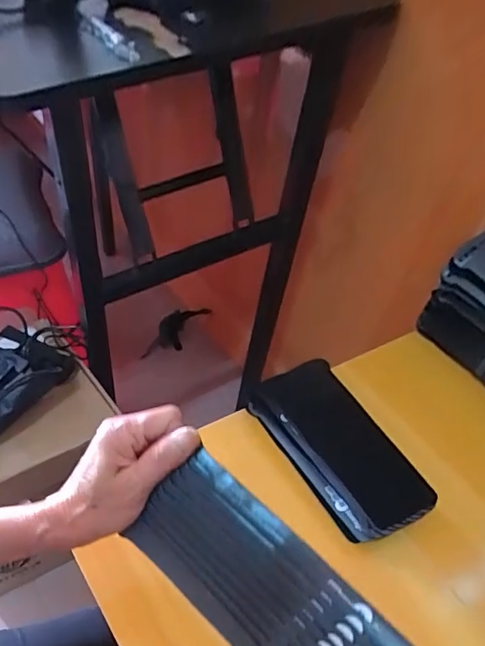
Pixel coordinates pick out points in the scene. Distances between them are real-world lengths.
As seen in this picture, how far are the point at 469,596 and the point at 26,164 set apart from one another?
963 millimetres

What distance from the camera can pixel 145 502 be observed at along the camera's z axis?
27.8cm

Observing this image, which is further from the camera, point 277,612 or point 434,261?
point 434,261

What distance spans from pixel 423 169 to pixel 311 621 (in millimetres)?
635

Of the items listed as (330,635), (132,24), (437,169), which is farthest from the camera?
(437,169)

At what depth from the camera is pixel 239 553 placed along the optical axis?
26.6cm

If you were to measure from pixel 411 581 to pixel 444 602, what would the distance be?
0.033m

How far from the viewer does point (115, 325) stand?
141.3cm

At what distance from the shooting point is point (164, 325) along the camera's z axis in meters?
1.406

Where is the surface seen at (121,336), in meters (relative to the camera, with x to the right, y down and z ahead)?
(-0.364, 0.061, 1.419)

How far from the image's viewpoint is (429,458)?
0.529 metres

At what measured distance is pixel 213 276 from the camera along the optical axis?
1.335m

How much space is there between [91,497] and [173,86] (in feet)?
2.033

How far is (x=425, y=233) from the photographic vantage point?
0.787m

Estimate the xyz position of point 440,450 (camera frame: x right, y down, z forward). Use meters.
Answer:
(0.213, 0.151, 0.540)

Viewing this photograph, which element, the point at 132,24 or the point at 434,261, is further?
the point at 434,261

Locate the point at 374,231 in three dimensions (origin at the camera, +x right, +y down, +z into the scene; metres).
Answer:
(0.183, -0.104, 0.832)

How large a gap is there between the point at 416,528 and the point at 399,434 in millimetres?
107

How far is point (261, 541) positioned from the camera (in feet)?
0.884

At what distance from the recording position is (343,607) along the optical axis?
0.240 m

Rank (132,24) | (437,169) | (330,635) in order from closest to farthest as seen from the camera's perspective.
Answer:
(330,635)
(132,24)
(437,169)

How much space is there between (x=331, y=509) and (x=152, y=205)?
503 mm
